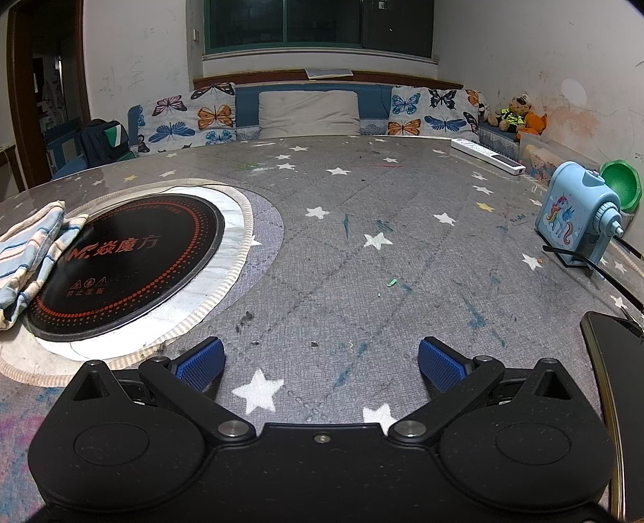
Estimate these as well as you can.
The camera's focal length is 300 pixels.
Where along the depth axis is the surface at 301,194, counting from the camera? No need to be exact. Use a full sentence.
Measured from the camera, the surface at 301,194 is 311 mm away.

Figure out whether the surface at 368,57 or the surface at 484,309 is nearer the camera. Use a full sentence.
Between the surface at 368,57 and the surface at 484,309, the nearer to the camera turns out to be the surface at 484,309.

please estimate depth for the surface at 89,313
No need to be exact. Use a full sentence.
The range from the camera to the surface at 89,313 is 172 mm.

From the camera's point of view, which is nearer: the surface at 417,210 or the surface at 452,370? Use a full sentence.
Weighing the surface at 417,210 against the surface at 452,370 for camera distance, the nearer is the surface at 452,370.

